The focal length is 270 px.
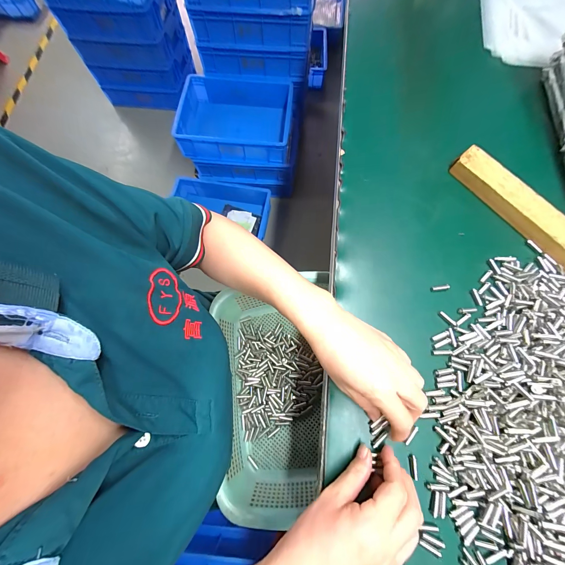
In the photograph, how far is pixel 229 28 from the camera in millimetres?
907

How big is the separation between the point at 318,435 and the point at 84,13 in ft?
5.19

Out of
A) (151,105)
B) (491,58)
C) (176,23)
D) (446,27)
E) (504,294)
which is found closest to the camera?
(504,294)

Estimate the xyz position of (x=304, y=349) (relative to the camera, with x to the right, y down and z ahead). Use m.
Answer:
(0.036, 0.109, 0.444)

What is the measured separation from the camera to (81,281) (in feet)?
0.60

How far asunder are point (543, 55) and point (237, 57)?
916 millimetres

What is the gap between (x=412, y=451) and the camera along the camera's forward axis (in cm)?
27.9

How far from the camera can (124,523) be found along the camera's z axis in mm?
164

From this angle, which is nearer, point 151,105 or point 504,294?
point 504,294

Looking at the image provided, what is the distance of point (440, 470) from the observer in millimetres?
271

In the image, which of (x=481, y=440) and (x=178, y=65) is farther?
(x=178, y=65)

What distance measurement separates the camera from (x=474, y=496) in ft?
0.85

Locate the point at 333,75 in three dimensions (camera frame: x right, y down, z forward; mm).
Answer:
(262, -1055, 1390)

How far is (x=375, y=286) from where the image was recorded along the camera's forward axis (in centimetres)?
33.1

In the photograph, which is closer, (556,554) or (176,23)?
(556,554)

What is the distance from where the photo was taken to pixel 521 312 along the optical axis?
1.023 feet

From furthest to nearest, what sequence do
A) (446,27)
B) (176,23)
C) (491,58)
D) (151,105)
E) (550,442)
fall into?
(151,105) > (176,23) > (446,27) > (491,58) > (550,442)

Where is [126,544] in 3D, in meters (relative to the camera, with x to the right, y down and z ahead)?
(-0.093, 0.157, 0.163)

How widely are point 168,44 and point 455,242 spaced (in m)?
1.45

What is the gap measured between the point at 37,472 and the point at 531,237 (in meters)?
0.51

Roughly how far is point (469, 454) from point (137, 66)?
1.66 m

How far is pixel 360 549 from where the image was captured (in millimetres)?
206

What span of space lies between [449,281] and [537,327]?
0.10 metres
